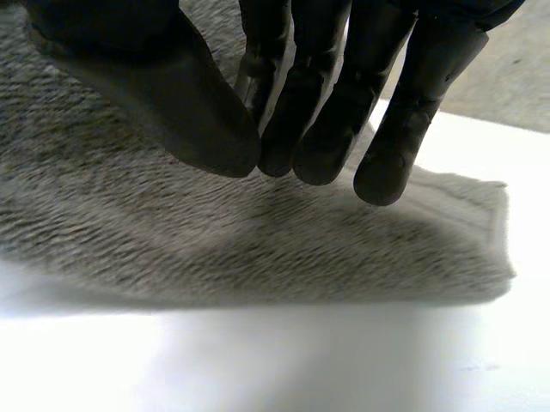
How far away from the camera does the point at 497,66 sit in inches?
22.45

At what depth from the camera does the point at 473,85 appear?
60.6 centimetres

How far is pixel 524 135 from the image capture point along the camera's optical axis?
1.671 ft

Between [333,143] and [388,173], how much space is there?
0.020 metres

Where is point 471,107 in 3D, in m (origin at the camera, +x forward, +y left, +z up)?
(0.616, -0.366, 0.175)

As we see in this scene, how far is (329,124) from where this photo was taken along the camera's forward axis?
0.375ft

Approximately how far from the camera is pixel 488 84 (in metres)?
0.586

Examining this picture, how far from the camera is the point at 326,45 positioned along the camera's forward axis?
0.414 feet

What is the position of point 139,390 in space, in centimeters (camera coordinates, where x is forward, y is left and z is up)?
(10.9, 4.3, -6.1)

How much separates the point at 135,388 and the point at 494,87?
68.8cm

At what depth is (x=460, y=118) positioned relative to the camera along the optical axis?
1.980ft

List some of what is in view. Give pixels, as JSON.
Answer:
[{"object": "towel", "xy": [258, 248]}]

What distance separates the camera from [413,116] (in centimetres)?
11.4
